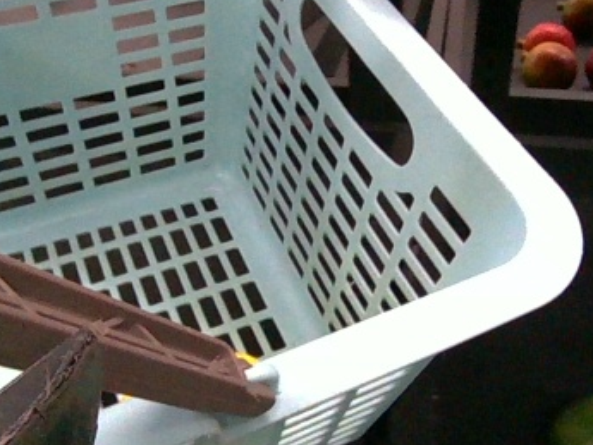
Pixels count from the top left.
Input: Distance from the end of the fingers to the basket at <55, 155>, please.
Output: About 39.7cm.
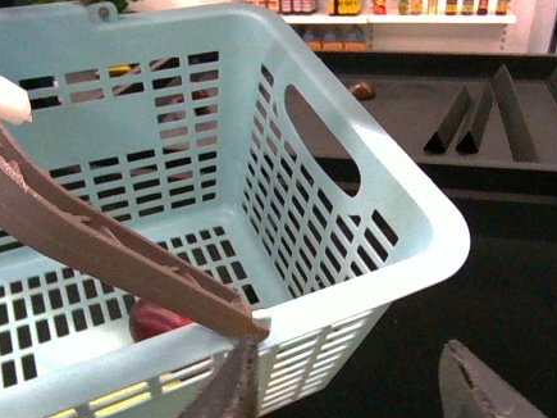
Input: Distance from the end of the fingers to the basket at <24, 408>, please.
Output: About 12.1cm.
